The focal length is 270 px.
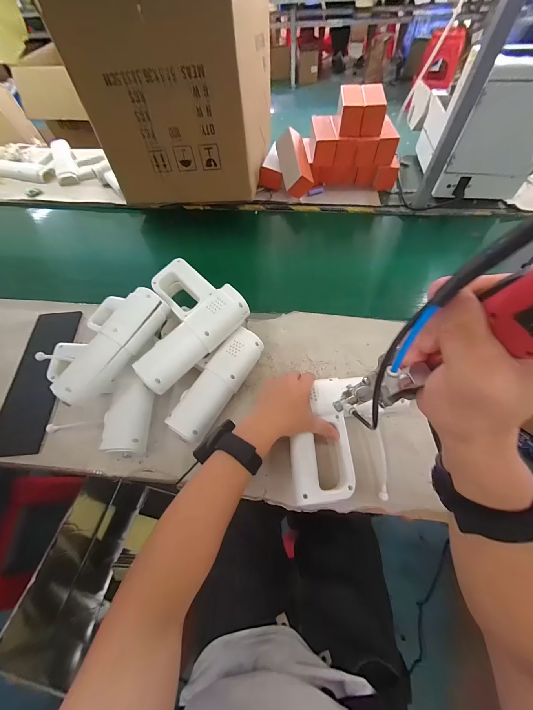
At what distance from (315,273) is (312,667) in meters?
0.88

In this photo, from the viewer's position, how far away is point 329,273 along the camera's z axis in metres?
0.88

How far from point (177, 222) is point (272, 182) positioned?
1.051 feet

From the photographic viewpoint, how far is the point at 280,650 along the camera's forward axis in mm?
386

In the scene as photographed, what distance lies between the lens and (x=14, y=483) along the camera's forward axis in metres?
0.65

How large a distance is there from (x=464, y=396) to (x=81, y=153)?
4.857 feet

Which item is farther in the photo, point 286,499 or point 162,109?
point 162,109

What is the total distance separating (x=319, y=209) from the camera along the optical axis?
31.37 inches

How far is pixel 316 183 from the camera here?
835 millimetres

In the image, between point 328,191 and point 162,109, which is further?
point 328,191

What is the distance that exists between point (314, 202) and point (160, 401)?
711 mm

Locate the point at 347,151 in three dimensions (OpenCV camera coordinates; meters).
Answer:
(0.229, -0.579, 0.760)

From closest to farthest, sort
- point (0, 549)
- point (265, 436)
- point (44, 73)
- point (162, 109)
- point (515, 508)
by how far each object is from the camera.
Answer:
1. point (515, 508)
2. point (265, 436)
3. point (162, 109)
4. point (0, 549)
5. point (44, 73)

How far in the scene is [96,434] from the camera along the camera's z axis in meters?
0.45

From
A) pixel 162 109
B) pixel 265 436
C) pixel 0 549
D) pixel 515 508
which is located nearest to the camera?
pixel 515 508

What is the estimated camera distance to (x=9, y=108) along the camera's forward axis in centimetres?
163.6

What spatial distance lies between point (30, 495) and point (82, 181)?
3.347 ft

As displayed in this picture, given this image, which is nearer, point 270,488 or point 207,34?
point 270,488

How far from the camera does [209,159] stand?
66.9cm

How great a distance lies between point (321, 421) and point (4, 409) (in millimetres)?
586

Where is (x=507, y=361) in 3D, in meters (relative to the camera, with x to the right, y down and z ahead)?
(0.118, 0.003, 0.131)

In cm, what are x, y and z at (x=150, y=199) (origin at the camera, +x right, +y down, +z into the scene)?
(-33.3, -44.8, 76.9)

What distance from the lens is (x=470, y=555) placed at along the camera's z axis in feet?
0.73
